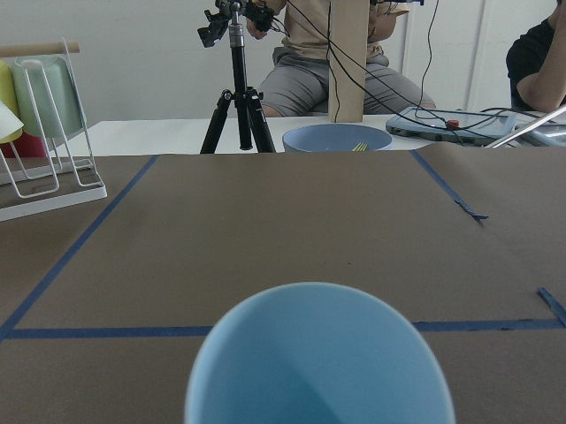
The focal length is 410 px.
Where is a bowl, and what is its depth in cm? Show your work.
Location: (325, 137)
Edges: (282, 137), (391, 137)
Size in pixels = 391 - 282 = 109 px
Physical size ≈ 19.6 cm
Distance from the camera = focal length * physical size / size in pixels = 410 * 19.6 / 109 = 73.7 cm
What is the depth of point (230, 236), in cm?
41.5
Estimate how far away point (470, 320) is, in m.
0.296
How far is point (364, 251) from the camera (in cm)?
38.3
